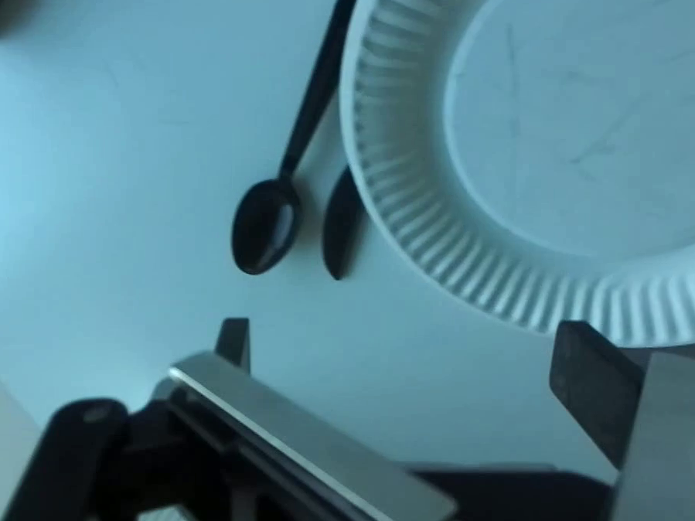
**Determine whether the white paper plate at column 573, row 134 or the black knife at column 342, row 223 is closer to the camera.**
white paper plate

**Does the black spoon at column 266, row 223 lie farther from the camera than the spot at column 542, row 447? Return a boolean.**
False

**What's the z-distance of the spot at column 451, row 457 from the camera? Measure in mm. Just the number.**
389

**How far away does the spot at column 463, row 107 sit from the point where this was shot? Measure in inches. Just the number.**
10.1

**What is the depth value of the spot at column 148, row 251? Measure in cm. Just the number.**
35.8

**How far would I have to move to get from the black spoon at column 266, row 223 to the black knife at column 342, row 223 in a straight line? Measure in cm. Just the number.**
4.1

